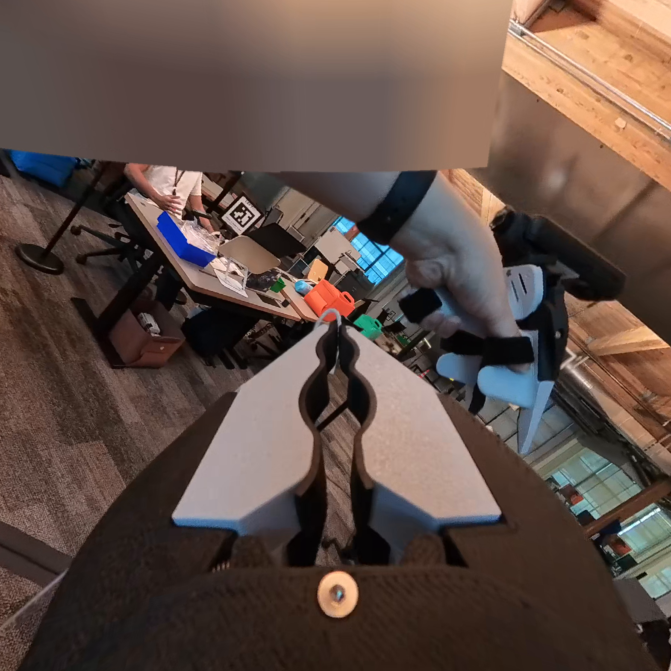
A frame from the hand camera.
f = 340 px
Q: I want to know how far pixel (37, 494) is from the camera. Measure in metres.
A: 1.28 m
Q: Depth to pixel (258, 484), please. Measure in metres.
A: 0.07 m
Q: distance camera pixel (375, 383)
Measure in metres.
A: 0.10 m
Q: What's the depth of pixel (670, 133) in this frame (metres)?
A: 1.96 m
Q: Along the viewing direction, how far away is pixel (451, 440) (metres)?
A: 0.08 m
Q: Give me the range from the camera to pixel (218, 378). Measure in metres.
A: 2.76 m
